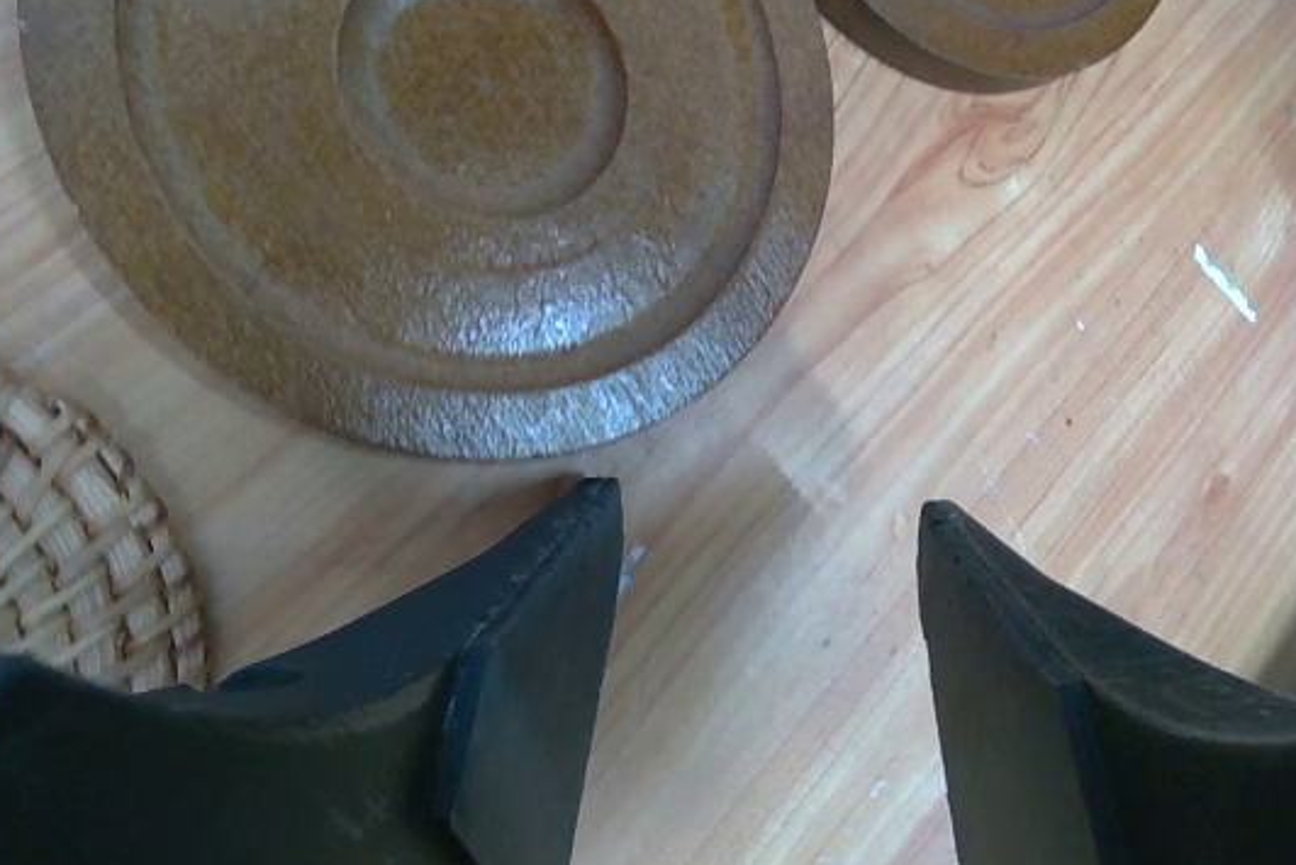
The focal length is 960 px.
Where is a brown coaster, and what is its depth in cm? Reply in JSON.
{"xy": [437, 105], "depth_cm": 13.3}
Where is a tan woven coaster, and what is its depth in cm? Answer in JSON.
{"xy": [84, 586], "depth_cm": 11.6}
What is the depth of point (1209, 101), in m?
0.219
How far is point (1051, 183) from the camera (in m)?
0.196
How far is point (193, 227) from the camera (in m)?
0.117
